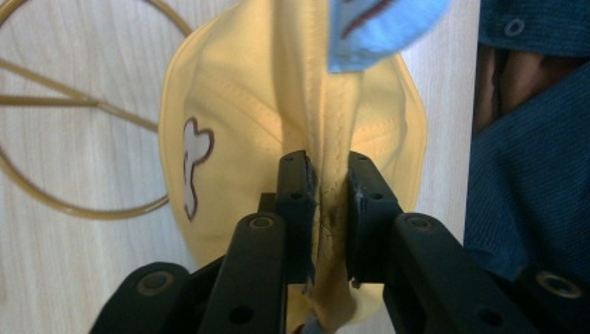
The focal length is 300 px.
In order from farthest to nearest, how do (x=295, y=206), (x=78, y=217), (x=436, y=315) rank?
1. (x=78, y=217)
2. (x=295, y=206)
3. (x=436, y=315)

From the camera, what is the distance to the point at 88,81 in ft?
0.665

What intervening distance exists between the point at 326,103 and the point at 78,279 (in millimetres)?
244

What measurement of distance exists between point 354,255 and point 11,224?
0.260 m

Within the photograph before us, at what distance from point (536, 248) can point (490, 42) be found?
0.177 m

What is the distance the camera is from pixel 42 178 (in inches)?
8.37

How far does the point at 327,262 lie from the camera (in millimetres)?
94

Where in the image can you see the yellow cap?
(237,118)

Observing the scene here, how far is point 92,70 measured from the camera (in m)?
0.202

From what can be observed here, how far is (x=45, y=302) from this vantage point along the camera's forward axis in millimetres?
229

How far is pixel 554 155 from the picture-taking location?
0.734 ft

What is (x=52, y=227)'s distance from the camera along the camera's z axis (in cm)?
21.9

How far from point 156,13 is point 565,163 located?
1.014 ft

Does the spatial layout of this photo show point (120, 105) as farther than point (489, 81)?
No

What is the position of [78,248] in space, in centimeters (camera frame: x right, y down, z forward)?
(-16.1, 6.0, 22.2)

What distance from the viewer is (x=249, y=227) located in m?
0.072

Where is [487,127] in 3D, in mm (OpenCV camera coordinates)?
(156, -32, 243)

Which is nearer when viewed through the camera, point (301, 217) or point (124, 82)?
point (301, 217)
